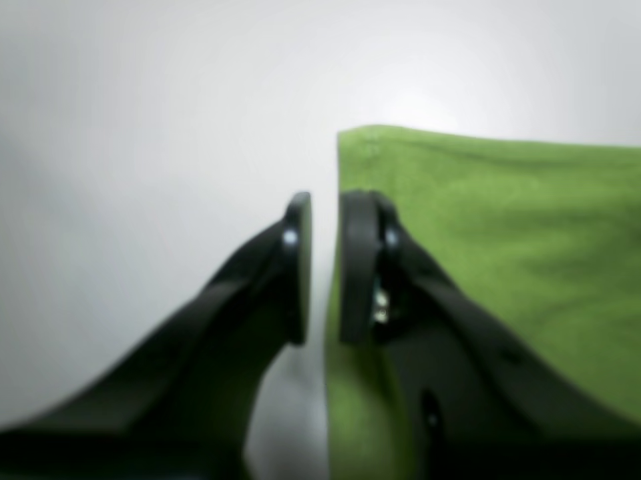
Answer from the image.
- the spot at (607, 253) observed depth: 0.133 m
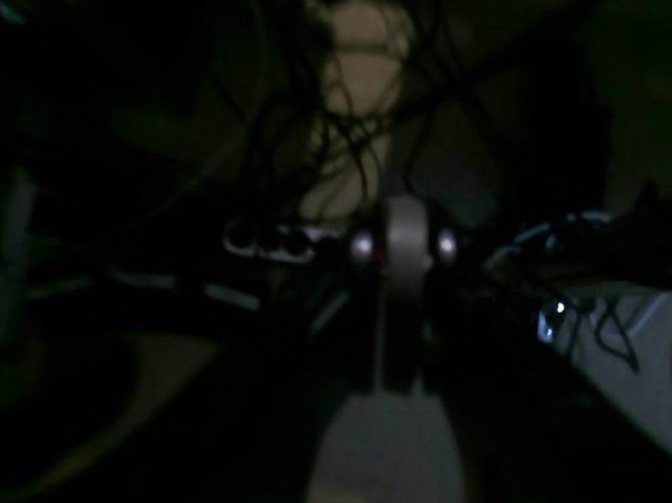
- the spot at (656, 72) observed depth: 0.367 m
